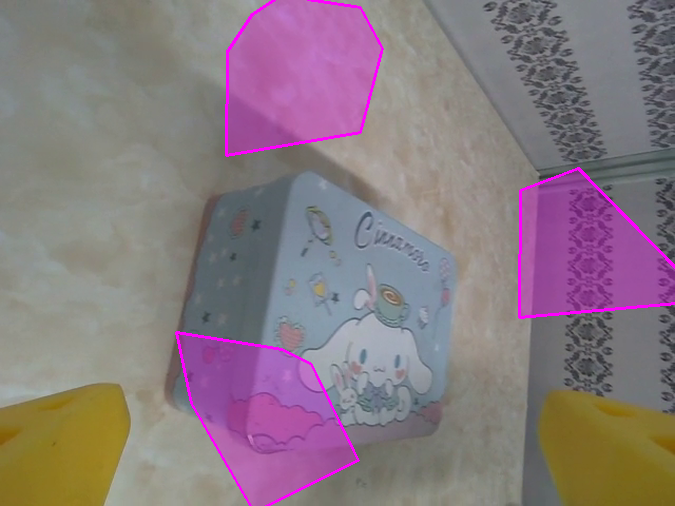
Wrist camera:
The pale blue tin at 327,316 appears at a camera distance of 0.205 metres.
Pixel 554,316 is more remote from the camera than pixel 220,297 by 0.547 metres.
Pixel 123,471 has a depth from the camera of 0.203 metres.
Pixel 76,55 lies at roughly 0.192 metres from the camera.
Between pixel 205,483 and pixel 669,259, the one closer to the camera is pixel 205,483.
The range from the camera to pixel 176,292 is 0.226 metres.
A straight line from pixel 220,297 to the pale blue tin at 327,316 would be 0.053 metres long.
